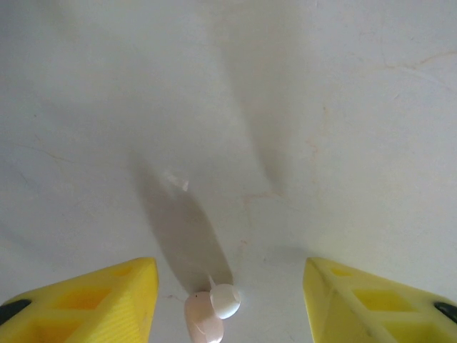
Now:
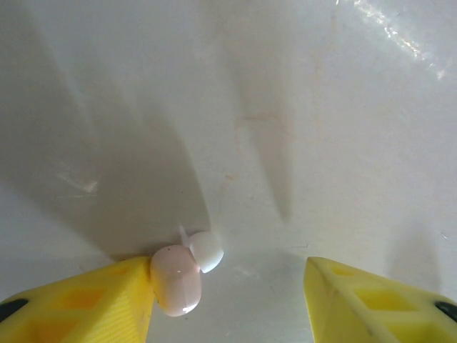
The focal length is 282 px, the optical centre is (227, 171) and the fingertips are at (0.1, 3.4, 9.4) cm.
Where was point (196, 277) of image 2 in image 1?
[218, 322]
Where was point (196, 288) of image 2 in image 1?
[219, 330]
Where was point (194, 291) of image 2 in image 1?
[217, 333]
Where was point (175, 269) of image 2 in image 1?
[201, 312]
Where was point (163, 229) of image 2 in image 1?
[196, 277]
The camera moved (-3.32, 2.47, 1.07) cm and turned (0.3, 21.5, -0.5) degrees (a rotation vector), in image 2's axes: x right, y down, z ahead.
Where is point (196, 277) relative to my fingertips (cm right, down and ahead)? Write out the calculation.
In image 1: (218, 322)
Lens distortion: small
Without the rotation = (218, 322) rotated by (-0.3, -21.5, 0.5) degrees = (104, 337)
Disparity in x = 104 − 196 = -92 px
Pixels from centre = 104 − 227 = -123 px
Depth = (focal length × move right − pixels from centre × move ahead) ÷ disparity = (282 × (-3.32) − (-123) × 1.07) ÷ (-92) = (-936.24 − (-131.61)) ÷ (-92) = -804.63 ÷ (-92) = 8.7 cm
Right of the camera = (x − centre x) × depth ÷ focal length = (196 − 227) × 8.7 ÷ 282 = -1.0 cm
Down from the camera = (y − centre y) × depth ÷ focal length = (277 − 171) × 8.7 ÷ 282 = 3.3 cm
Offset = (right, down, depth) − fingertips = (-1.0, 3.3, 8.7) − (0.1, 3.4, 9.4) = (-1.1, -0.1, -0.7) cm
Between the fingers? yes
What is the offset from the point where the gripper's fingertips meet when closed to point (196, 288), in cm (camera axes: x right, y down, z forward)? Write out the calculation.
In image 1: (219, 330)
Lens distortion: small
Without the rotation = (219, 330) rotated by (-0.3, -21.5, 0.5) degrees = (105, 346)
Disparity in x = 105 − 196 = -91 px
Pixels from centre = 105 − 227 = -122 px
Depth = (focal length × move right − pixels from centre × move ahead) ÷ disparity = (282 × (-3.32) − (-122) × 1.07) ÷ (-91) = (-936.24 − (-130.54)) ÷ (-91) = -805.7 ÷ (-91) = 8.9 cm
Right of the camera = (x − centre x) × depth ÷ focal length = (196 − 227) × 8.9 ÷ 282 = -1.0 cm
Down from the camera = (y − centre y) × depth ÷ focal length = (288 − 171) × 8.9 ÷ 282 = 3.7 cm
Offset = (right, down, depth) − fingertips = (-1.0, 3.7, 8.9) − (0.1, 3.4, 9.4) = (-1.1, 0.3, -0.5) cm
Between the fingers? yes
